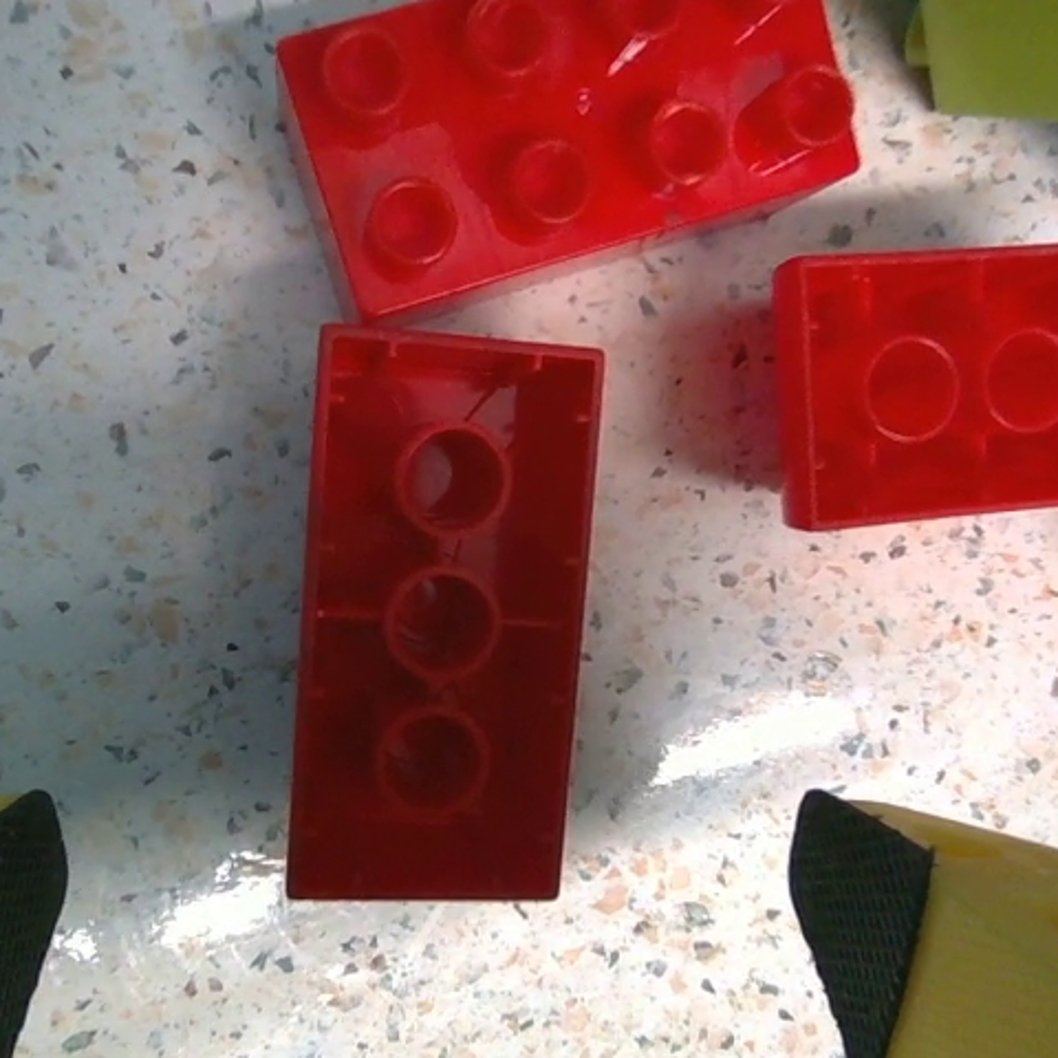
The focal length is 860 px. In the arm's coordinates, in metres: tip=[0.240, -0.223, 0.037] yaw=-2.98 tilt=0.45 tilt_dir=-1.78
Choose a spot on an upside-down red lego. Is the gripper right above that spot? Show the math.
Upside-down red lego: pixel (444, 662)
Where the gripper would land: (418, 819)
Gap right in the image ≈ 0.003 m
Gap up in the image ≈ 0.019 m
Image right, in the arm's axes = (cos(yaw), sin(yaw)) = (cos(-2.98), sin(-2.98)) = (-0.987, -0.161)
Image up, in the arm's axes = (-sin(yaw), cos(yaw)) = (0.161, -0.987)
Move = gap right · image right + gap up · image up = 0.003 · (-0.987, -0.161) + 0.019 · (0.161, -0.987) = (0.000, -0.019) m
New position = tip + move = (0.240, -0.223) + (0.000, -0.019) = (0.240, -0.242) m
Distance to move = √(0.000² + (-0.019)²) = 0.019 m
Lined up (within 0.02 m)? 0.019 < 0.02, so yes
